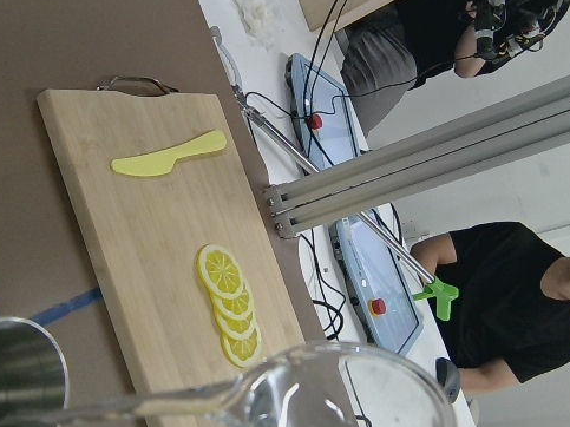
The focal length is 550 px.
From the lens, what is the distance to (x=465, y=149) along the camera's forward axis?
56.2 centimetres

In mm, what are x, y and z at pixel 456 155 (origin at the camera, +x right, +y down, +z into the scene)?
(179, -61, 568)

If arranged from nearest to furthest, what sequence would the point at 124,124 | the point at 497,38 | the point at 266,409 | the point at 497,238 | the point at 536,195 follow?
the point at 266,409
the point at 124,124
the point at 497,38
the point at 497,238
the point at 536,195

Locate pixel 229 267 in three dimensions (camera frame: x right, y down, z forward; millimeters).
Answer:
(-56, 54, 557)

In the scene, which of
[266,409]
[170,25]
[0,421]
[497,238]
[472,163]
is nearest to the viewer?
[266,409]

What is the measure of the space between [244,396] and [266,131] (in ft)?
2.56

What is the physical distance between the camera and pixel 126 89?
0.54 meters

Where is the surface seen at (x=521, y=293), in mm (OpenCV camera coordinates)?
(691, 233, 1606)

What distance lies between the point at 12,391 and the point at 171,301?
0.980ft

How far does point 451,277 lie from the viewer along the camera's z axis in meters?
1.67

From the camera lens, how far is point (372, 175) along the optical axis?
61.4cm

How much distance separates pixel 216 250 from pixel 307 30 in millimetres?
857

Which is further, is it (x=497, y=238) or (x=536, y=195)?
(x=536, y=195)

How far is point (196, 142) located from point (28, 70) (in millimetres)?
178

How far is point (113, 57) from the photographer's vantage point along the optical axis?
54.4cm

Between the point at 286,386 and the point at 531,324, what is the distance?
1622mm

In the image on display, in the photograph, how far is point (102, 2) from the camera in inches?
21.74

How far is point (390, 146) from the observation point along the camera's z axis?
23.64 inches

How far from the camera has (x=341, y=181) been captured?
24.87 inches

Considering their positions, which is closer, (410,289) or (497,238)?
(410,289)

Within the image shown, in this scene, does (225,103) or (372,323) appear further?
(372,323)

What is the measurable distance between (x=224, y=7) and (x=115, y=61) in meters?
0.49

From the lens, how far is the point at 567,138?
1.699ft
